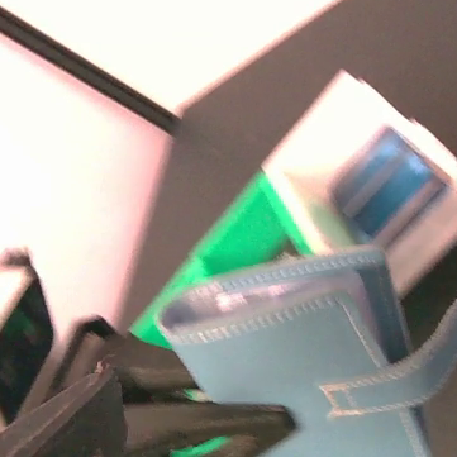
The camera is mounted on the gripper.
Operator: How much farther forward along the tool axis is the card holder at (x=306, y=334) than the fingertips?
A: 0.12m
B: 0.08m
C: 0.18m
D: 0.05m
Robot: D
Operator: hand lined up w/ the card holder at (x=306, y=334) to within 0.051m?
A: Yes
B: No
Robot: A
